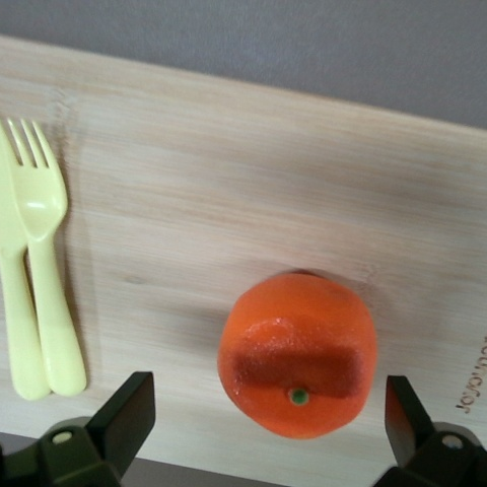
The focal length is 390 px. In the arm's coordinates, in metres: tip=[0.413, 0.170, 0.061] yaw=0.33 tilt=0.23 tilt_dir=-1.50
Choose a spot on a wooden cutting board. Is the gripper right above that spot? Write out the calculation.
Wooden cutting board: pixel (212, 185)
Where the gripper would land: (271, 393)
Offset right in the image ≈ -0.031 m
Offset up in the image ≈ 0.080 m
Image right, in the arm's axes = (cos(yaw), sin(yaw)) = (cos(0.33), sin(0.33)) = (0.946, 0.324)
Image up, in the arm's axes = (-sin(yaw), cos(yaw)) = (-0.324, 0.946)
Move = offset right × image right + offset up × image up = -0.031 × (0.946, 0.324) + 0.080 × (-0.324, 0.946) = (-0.055, 0.066) m
Target = tip + move = (0.413, 0.170) + (-0.055, 0.066) = (0.358, 0.236) m
Distance to move = √((-0.055)² + 0.066²) = 0.086 m
Lined up (within 0.02 m)? 0.086 ≥ 0.02, so no
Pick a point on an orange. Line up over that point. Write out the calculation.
Orange: pixel (297, 352)
Where the gripper would land: (271, 393)
Offset right in the image ≈ 0.012 m
Offset up in the image ≈ 0.019 m
Image right, in the arm's axes = (cos(yaw), sin(yaw)) = (cos(0.33), sin(0.33)) = (0.946, 0.324)
Image up, in the arm's axes = (-sin(yaw), cos(yaw)) = (-0.324, 0.946)
Move = offset right × image right + offset up × image up = 0.012 × (0.946, 0.324) + 0.019 × (-0.324, 0.946) = (0.005, 0.022) m
Target = tip + move = (0.413, 0.170) + (0.005, 0.022) = (0.418, 0.192) m
Distance to move = √(0.005² + 0.022²) = 0.023 m
Lined up already (within 0.02 m)? 0.023 ≥ 0.02, so no
